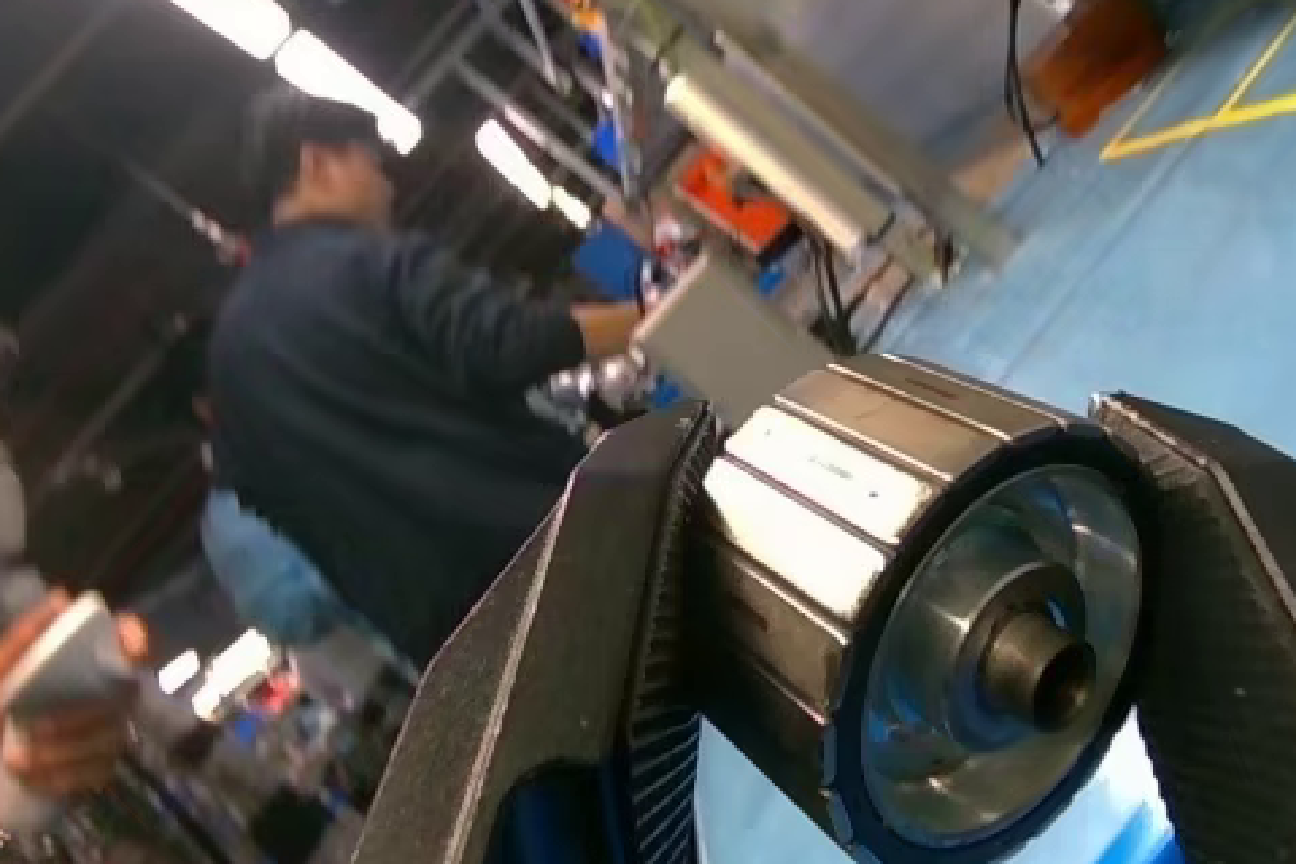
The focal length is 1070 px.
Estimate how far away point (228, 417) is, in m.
1.34
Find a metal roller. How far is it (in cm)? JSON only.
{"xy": [913, 600], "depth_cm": 7.4}
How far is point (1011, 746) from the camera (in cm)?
7.9
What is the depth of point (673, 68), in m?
0.92
